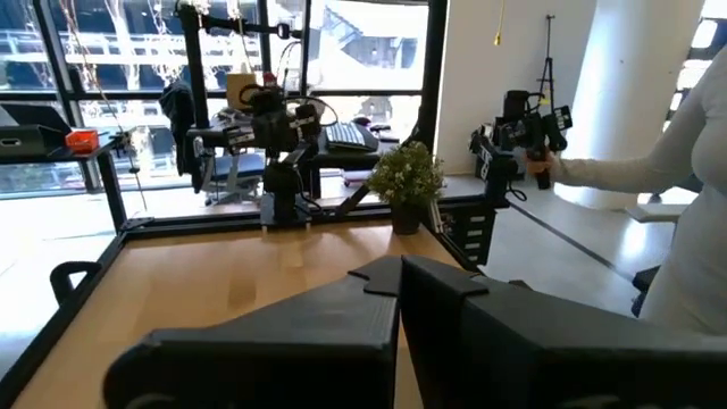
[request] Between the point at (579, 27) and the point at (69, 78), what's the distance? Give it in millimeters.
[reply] ~4382 mm
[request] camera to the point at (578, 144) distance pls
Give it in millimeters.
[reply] About 3211 mm.
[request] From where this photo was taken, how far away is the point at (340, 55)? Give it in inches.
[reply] About 136.1 in from the camera.
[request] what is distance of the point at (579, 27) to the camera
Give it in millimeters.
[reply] Roughly 3332 mm.
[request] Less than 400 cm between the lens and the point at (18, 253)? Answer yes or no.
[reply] Yes.
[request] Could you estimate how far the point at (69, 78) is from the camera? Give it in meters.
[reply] Somewhere near 2.897 m.
